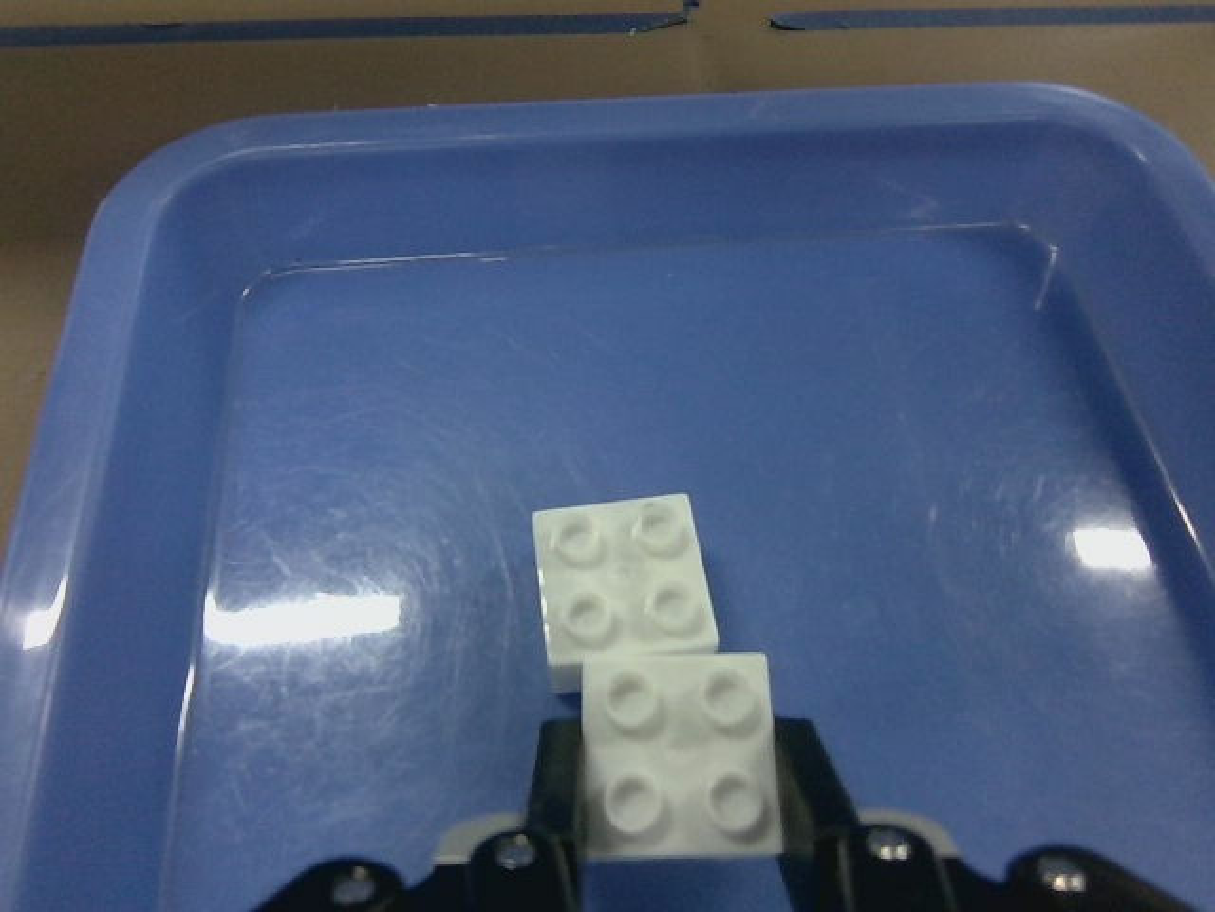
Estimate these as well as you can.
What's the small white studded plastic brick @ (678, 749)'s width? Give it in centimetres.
3.2 centimetres
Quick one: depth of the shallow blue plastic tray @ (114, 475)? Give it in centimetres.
17.2 centimetres
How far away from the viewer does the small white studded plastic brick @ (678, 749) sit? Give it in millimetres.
148 millimetres
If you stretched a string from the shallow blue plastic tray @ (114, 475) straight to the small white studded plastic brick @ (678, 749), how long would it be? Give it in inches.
4.7 inches
